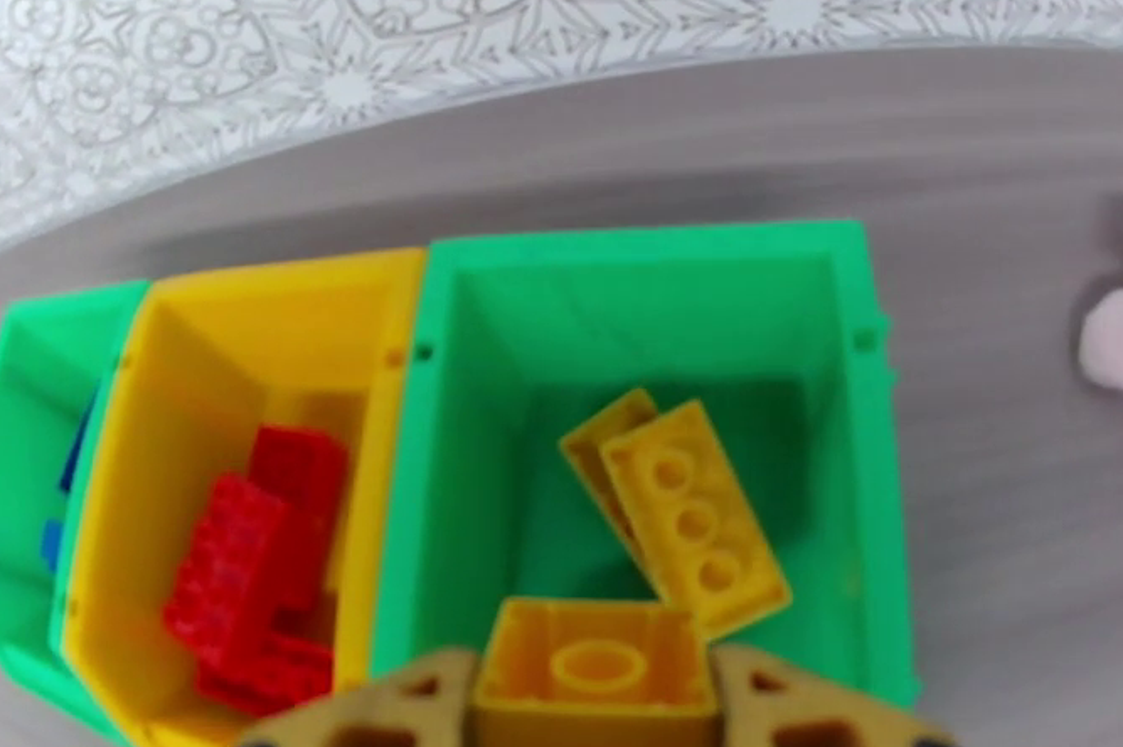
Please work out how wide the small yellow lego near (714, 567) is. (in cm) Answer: 3.2 cm
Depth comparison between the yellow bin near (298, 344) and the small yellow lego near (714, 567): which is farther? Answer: The yellow bin is farther.
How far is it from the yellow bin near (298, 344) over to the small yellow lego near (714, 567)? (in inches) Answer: I get 6.4 in.
